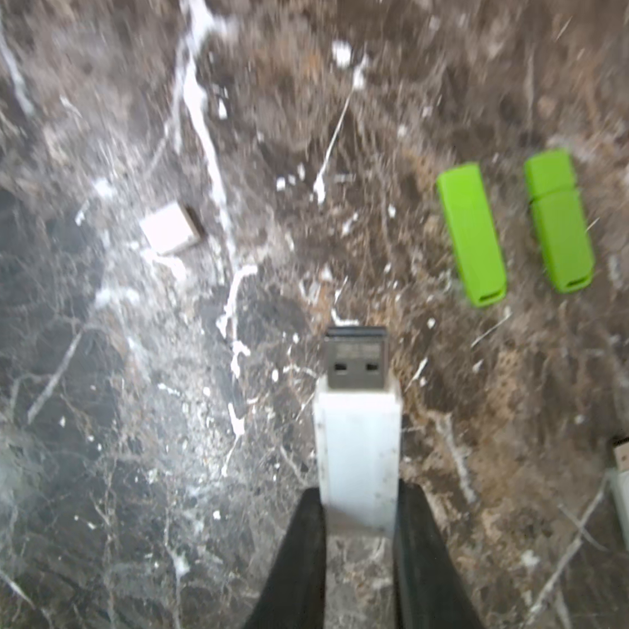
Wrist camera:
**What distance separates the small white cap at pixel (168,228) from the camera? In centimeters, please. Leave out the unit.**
15.8

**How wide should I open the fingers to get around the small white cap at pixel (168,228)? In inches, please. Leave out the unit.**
0.8

